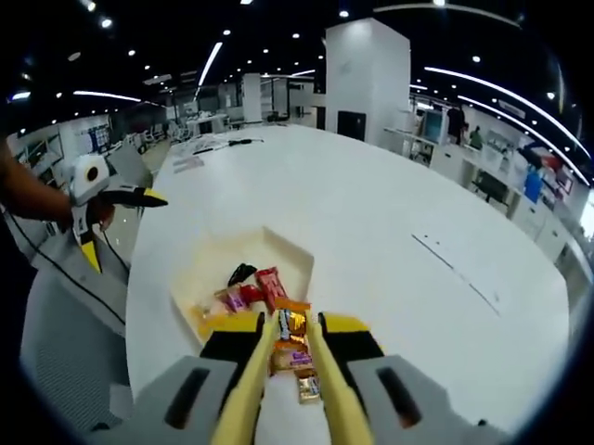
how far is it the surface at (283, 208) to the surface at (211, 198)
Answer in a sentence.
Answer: Taking depth into account, the surface at (283, 208) and the surface at (211, 198) are 21.1 cm apart.
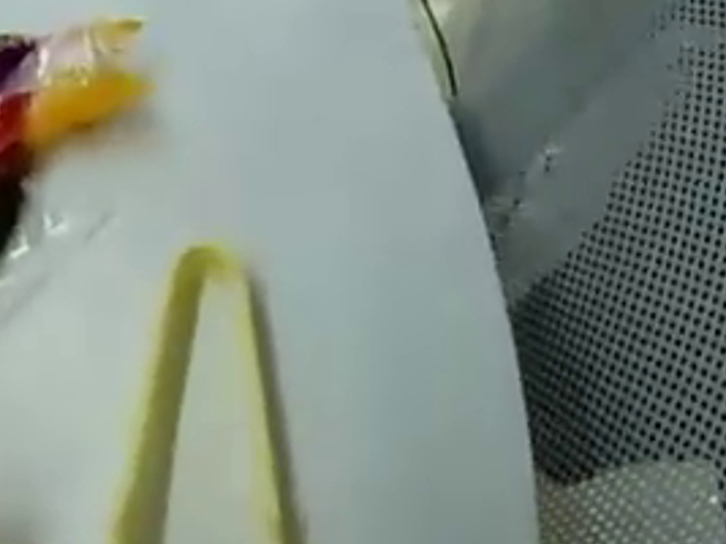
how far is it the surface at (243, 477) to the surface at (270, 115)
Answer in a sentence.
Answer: Taking depth into account, the surface at (243, 477) and the surface at (270, 115) are 14.5 cm apart.
